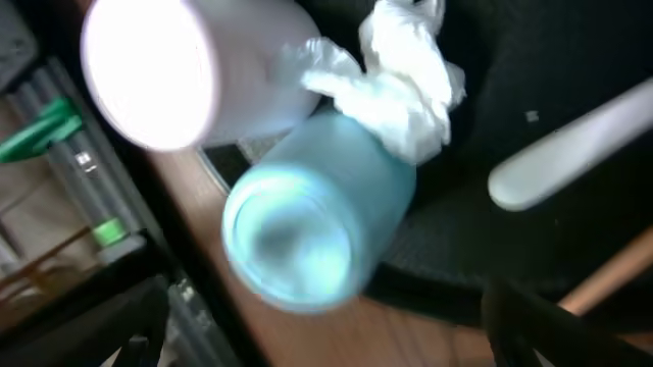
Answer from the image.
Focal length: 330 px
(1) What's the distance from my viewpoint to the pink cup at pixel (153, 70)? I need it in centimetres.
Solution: 10.7 cm
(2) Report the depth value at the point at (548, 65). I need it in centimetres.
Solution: 14.6 cm
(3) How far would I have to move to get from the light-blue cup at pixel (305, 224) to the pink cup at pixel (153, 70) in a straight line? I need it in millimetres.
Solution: 70 mm
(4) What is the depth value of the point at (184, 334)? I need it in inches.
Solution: 10.1 in
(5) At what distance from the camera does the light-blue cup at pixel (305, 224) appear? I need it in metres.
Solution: 0.108 m
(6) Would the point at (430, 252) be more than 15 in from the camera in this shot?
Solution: No
